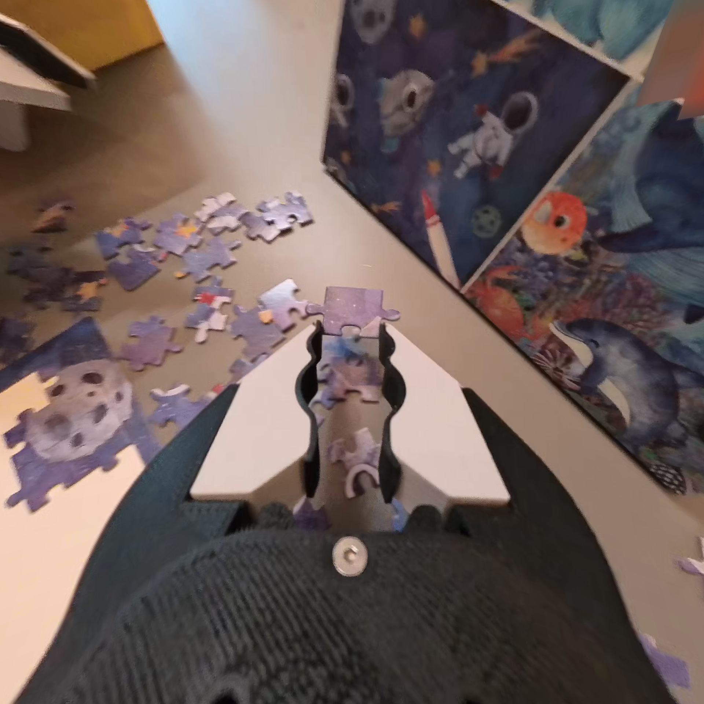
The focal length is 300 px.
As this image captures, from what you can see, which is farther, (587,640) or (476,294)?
(476,294)

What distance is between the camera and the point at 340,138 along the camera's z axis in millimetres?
204

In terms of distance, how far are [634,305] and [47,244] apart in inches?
14.66

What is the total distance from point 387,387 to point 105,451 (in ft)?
0.59

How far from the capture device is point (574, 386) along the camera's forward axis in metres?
0.16

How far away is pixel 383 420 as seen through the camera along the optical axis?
0.17 m

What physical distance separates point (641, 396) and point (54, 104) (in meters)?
0.30

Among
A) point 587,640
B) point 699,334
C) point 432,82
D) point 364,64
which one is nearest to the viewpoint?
point 587,640

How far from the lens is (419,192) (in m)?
0.18

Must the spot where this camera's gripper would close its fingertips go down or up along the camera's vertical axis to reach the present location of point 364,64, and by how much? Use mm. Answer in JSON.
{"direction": "up", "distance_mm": 149}

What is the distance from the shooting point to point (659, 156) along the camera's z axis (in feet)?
0.35

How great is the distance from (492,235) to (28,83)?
0.22 meters

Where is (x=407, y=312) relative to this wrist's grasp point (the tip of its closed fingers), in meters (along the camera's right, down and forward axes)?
(0.036, -0.011, 0.041)

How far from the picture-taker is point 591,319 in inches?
5.68

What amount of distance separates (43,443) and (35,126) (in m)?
0.29

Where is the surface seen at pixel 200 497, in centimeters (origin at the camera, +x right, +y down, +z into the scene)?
(-3.2, 3.1, 6.3)

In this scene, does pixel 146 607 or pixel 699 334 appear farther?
pixel 699 334

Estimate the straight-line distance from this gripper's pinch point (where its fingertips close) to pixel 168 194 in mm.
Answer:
199

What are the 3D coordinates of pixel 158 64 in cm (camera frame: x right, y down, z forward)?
(-18.5, -27.4, 28.2)

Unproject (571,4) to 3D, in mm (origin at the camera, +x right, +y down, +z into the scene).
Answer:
(77, -123, 104)

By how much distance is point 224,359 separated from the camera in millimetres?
190

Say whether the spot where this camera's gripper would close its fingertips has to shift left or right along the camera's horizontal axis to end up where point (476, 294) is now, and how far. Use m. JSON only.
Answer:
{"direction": "right", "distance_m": 0.078}

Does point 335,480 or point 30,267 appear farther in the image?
point 30,267

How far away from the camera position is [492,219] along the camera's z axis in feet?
0.51

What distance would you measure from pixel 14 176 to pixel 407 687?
40.5 cm

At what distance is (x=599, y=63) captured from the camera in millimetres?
106

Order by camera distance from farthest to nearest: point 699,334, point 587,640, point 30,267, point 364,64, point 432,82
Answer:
1. point 30,267
2. point 364,64
3. point 432,82
4. point 699,334
5. point 587,640
